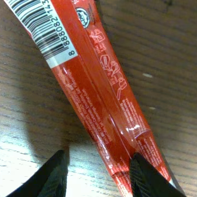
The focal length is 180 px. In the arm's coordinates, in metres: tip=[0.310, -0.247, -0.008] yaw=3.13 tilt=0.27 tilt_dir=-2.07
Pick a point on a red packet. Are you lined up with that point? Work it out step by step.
Red packet: at (98, 93)
Where the gripper would land: (97, 157)
Gap right in the image ≈ -0.001 m
Gap up in the image ≈ 0.038 m
Image right, in the arm's axes = (cos(yaw), sin(yaw)) = (cos(3.13), sin(3.13)) = (-1.000, 0.012)
Image up, in the arm's axes = (-sin(yaw), cos(yaw)) = (-0.012, -1.000)
Move = gap right × image right + gap up × image up = -0.001 × (-1.000, 0.012) + 0.038 × (-0.012, -1.000) = (0.001, -0.038) m
Goal = tip + move = (0.310, -0.247) + (0.001, -0.038) = (0.311, -0.285) m
Distance to move = √(0.001² + (-0.038)²) = 0.038 m
Lined up (within 0.02 m)? 0.038 ≥ 0.02, so no
